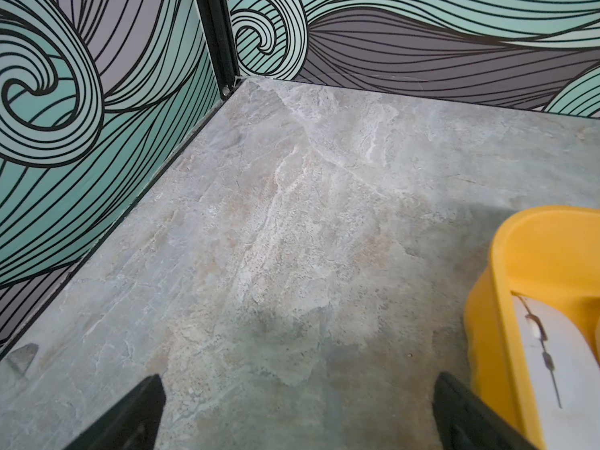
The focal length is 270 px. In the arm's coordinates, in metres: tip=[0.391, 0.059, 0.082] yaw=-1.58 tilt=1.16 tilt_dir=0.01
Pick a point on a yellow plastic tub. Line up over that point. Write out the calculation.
Yellow plastic tub: at (576, 258)
Going straight down, the gripper lands at: (303, 414)
Gap right in the image ~ 0.167 m
Gap up in the image ~ 0.069 m
Image right, in the arm's axes = (cos(yaw), sin(yaw)) = (cos(-1.58), sin(-1.58)) = (-0.009, -1.000)
Image up, in the arm's axes = (-sin(yaw), cos(yaw)) = (1.000, -0.009)
Move = gap right * image right + gap up * image up = 0.167 * (-0.009, -1.000) + 0.069 * (1.000, -0.009) = (0.067, -0.168) m
Target = tip + move = (0.391, 0.059) + (0.067, -0.168) = (0.458, -0.109) m
Distance to move = sqrt(0.067**2 + (-0.168)**2) = 0.181 m
Lined up before the move (within 0.02 m)? 0.181 >= 0.02, so no
